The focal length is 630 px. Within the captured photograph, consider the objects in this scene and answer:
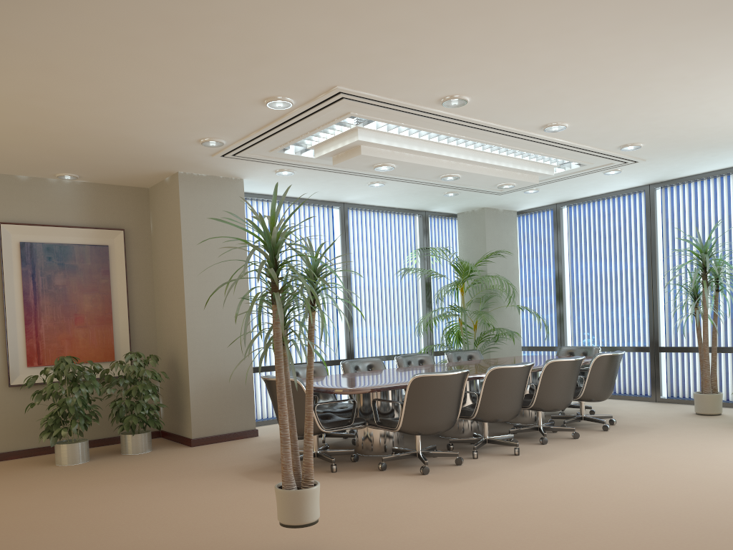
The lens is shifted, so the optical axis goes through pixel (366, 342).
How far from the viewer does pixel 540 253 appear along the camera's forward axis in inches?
410

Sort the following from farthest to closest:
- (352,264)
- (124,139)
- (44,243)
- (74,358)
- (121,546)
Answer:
(352,264) > (44,243) > (74,358) > (124,139) > (121,546)

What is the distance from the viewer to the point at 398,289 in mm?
9883

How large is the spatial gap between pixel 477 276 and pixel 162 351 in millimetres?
5129

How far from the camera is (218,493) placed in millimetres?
4970

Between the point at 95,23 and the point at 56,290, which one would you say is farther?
the point at 56,290

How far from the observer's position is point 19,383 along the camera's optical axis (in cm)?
675

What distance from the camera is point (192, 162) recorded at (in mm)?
6570

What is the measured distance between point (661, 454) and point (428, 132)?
3.63m

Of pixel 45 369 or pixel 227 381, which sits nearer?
pixel 45 369

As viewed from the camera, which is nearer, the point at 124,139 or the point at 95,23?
the point at 95,23

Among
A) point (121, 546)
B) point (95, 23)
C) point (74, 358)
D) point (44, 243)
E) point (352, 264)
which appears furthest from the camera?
point (352, 264)

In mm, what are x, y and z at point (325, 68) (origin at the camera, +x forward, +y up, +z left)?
(4315, 1871, 281)

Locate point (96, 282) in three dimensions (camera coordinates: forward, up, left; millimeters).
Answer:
(7251, 685, 3096)

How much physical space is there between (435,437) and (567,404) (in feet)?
4.72

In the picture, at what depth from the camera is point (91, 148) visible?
5.94m

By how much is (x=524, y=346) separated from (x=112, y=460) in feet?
22.5

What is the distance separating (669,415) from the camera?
770cm

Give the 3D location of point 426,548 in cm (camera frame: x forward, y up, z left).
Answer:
(358, -117, -34)

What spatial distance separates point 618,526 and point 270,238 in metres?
2.65

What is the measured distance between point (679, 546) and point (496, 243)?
23.9 feet

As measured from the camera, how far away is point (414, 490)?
482 centimetres

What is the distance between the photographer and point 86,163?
6449 millimetres
